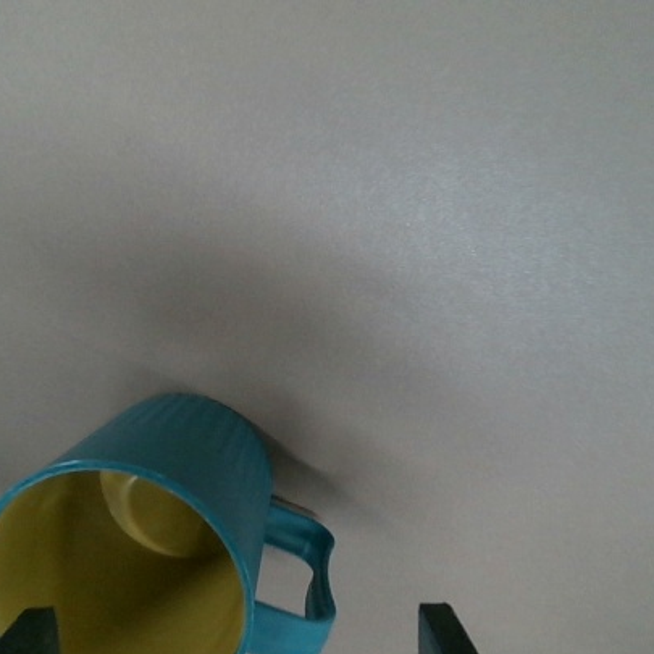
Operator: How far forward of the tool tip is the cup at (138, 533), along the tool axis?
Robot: 10.2 cm
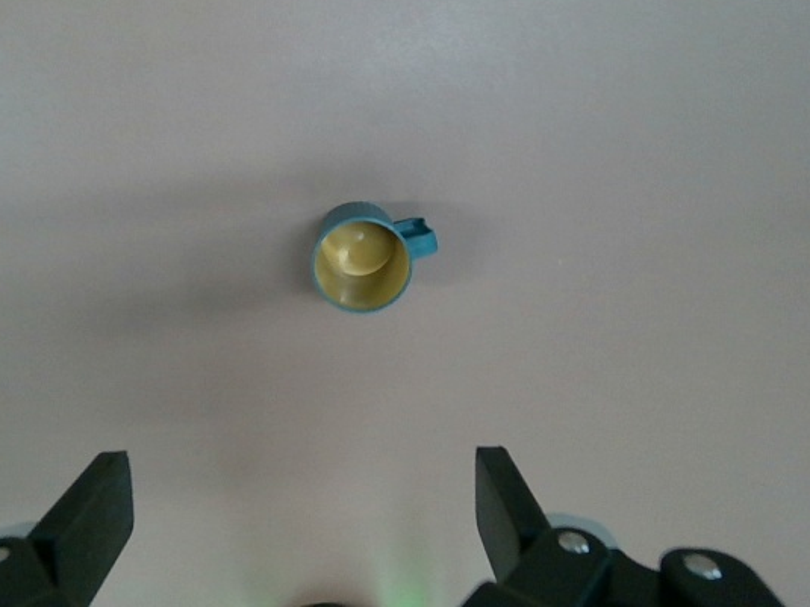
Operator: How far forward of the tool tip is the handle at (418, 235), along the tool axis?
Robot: 35.0 cm
